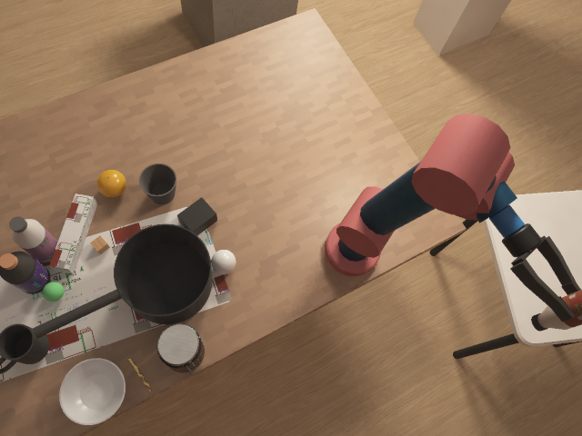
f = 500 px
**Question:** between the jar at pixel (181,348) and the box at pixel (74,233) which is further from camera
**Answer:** Measured from the camera, the farther of the jar at pixel (181,348) and the box at pixel (74,233) is the box.

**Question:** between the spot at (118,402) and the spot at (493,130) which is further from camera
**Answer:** Measured from the camera, the farther of the spot at (118,402) and the spot at (493,130) is the spot at (118,402).

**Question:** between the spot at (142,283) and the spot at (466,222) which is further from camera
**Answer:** Measured from the camera, the farther of the spot at (142,283) and the spot at (466,222) is the spot at (466,222).

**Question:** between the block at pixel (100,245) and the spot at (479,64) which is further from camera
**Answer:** Measured from the camera, the farther of the block at pixel (100,245) and the spot at (479,64) is the spot at (479,64).

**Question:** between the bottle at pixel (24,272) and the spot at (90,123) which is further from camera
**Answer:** Measured from the camera, the farther of the bottle at pixel (24,272) and the spot at (90,123) is the spot at (90,123).

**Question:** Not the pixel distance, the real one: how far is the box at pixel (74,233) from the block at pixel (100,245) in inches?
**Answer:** The distance from the box at pixel (74,233) to the block at pixel (100,245) is 2.5 inches.

